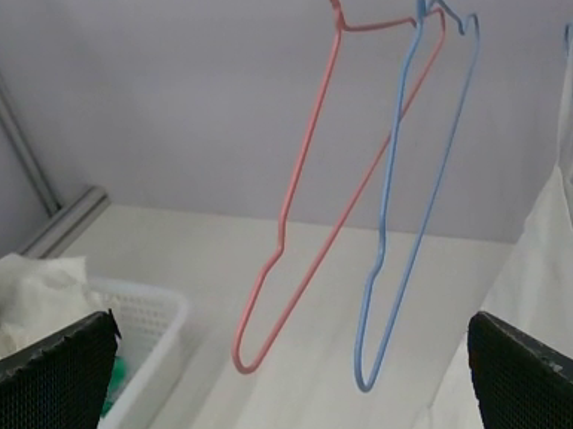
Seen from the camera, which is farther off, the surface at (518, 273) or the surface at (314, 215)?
The surface at (314, 215)
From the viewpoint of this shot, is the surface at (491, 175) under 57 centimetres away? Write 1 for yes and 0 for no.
0
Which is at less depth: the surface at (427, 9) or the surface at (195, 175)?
The surface at (427, 9)
